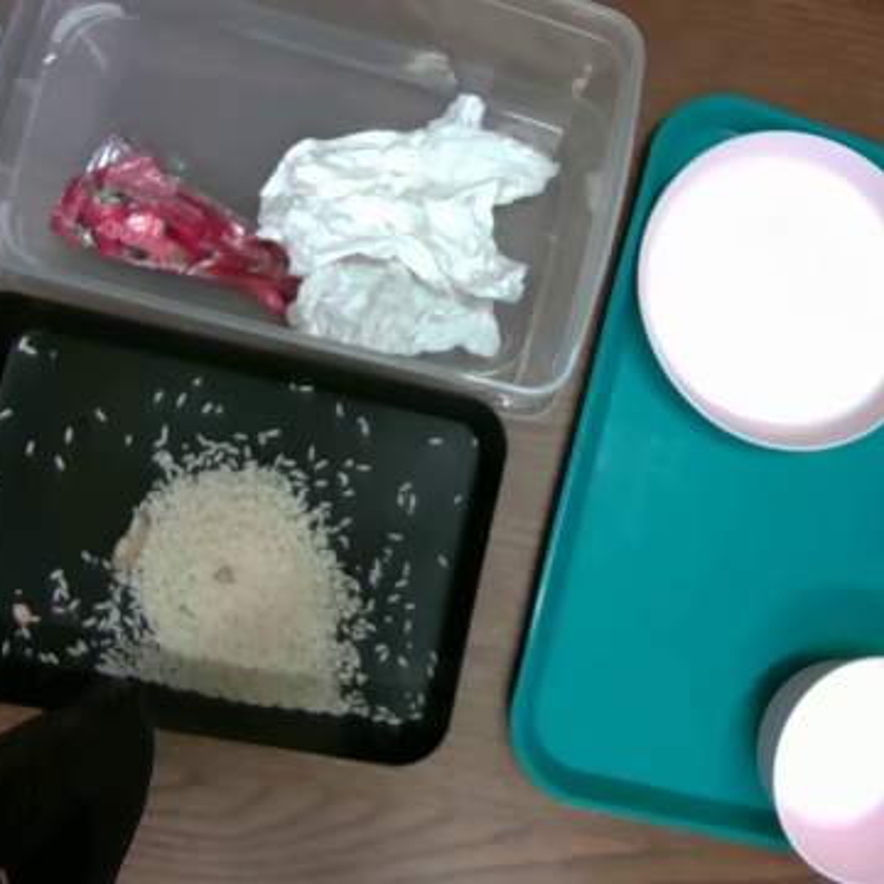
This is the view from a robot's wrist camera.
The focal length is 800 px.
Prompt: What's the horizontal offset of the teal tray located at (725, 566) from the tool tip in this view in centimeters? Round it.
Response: 11 centimetres to the right

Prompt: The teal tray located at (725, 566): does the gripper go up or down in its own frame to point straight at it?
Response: Down

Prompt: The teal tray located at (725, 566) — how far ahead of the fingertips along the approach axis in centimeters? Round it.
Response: Roughly 32 centimetres

